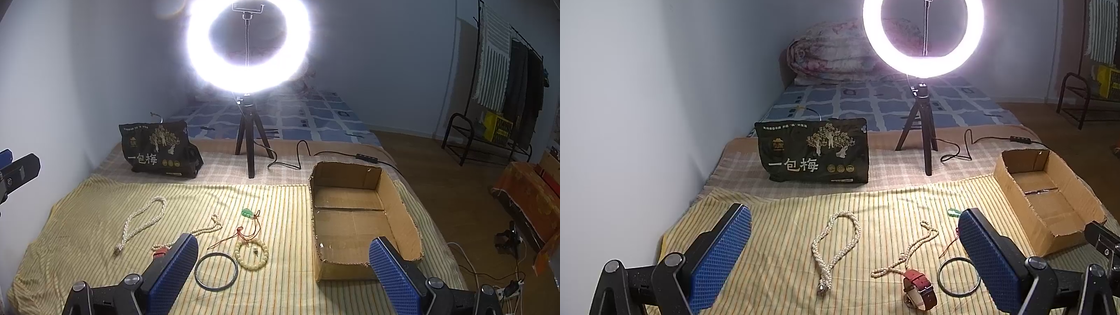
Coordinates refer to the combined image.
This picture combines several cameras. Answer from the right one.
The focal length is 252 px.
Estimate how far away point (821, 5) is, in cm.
154.6
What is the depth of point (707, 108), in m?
0.584
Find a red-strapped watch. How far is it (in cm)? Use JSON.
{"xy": [918, 288], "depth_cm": 25.8}
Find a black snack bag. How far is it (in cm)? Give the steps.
Pixel: (813, 152)
Opposite edges: (758, 151), (868, 151)
Size in pixels = 868 − 758 = 110 px
Actual size ≈ 23.8 cm
Depth = focal length × actual size / size in pixels = 252 × 23.8 / 110 = 54.5 cm
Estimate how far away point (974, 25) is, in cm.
44.8
